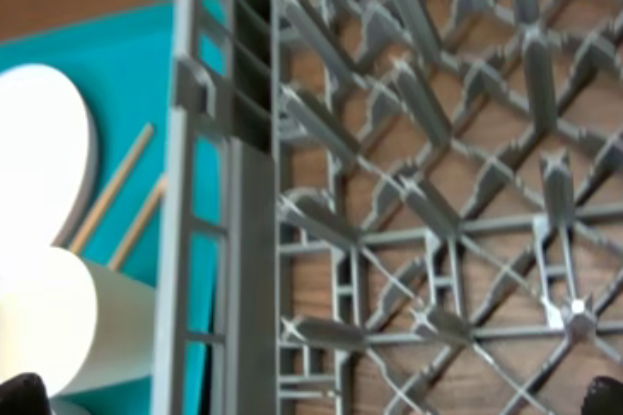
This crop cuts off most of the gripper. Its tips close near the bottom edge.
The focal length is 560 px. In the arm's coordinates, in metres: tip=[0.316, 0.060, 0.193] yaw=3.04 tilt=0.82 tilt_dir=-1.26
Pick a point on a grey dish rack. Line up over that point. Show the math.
Grey dish rack: at (262, 7)
Going straight down, the gripper lands at: (473, 386)
Error right in the picture ≈ -0.115 m
Error up in the picture ≈ 0.237 m
Picture right, in the arm's axes = (cos(yaw), sin(yaw)) = (cos(3.04), sin(3.04)) = (-0.995, 0.101)
Picture up, in the arm's axes = (-sin(yaw), cos(yaw)) = (-0.101, -0.995)
Move = error right * picture right + error up * picture up = -0.115 * (-0.995, 0.101) + 0.237 * (-0.101, -0.995) = (0.090, -0.247) m
New position = tip + move = (0.316, 0.060) + (0.090, -0.247) = (0.406, -0.187) m
Length of the move = sqrt(0.090^2 + (-0.247)^2) = 0.263 m
Lined up before moving (within 0.02 m)? 0.263 >= 0.02, so no
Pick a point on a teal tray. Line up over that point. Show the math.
Teal tray: at (110, 50)
Going straight down, the gripper lands at: (473, 386)
Error right in the picture ≈ -0.272 m
Error up in the picture ≈ 0.260 m
Picture right, in the arm's axes = (cos(yaw), sin(yaw)) = (cos(3.04), sin(3.04)) = (-0.995, 0.101)
Picture up, in the arm's axes = (-sin(yaw), cos(yaw)) = (-0.101, -0.995)
Move = error right * picture right + error up * picture up = -0.272 * (-0.995, 0.101) + 0.260 * (-0.101, -0.995) = (0.244, -0.286) m
New position = tip + move = (0.316, 0.060) + (0.244, -0.286) = (0.560, -0.226) m
Length of the move = sqrt(0.244^2 + (-0.286)^2) = 0.376 m
Lined up before moving (within 0.02 m)? 0.376 >= 0.02, so no
